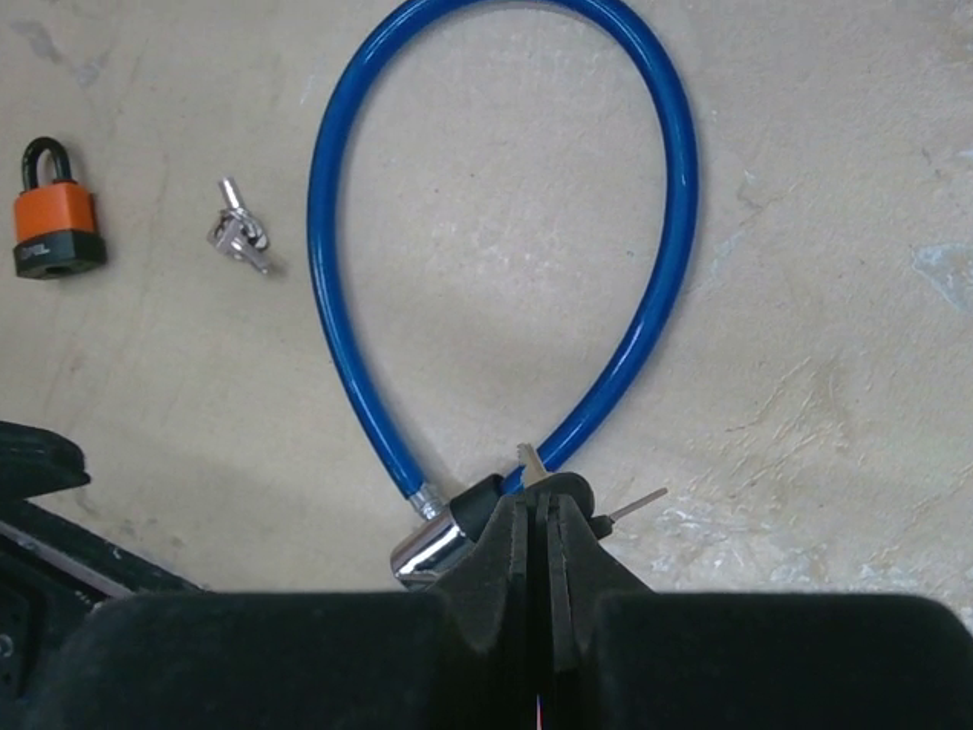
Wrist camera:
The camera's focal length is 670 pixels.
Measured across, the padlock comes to 0.041 m.
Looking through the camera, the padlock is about 0.335 m away.
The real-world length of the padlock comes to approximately 0.075 m.
